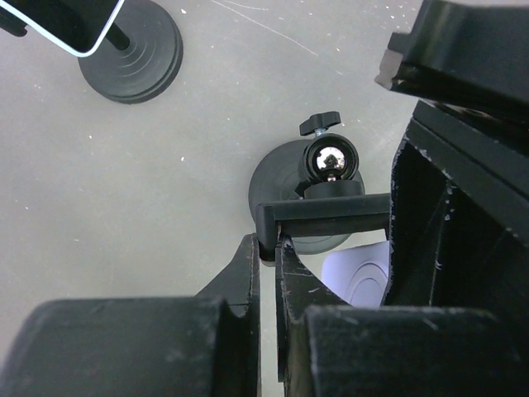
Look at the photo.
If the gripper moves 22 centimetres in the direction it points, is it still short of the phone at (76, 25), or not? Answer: no
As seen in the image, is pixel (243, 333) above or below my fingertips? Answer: below
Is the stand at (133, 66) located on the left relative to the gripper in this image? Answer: yes
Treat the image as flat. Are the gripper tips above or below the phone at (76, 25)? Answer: below
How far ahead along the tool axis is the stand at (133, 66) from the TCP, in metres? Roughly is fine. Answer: around 0.23 metres
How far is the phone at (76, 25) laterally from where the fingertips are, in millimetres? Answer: 130 millimetres left
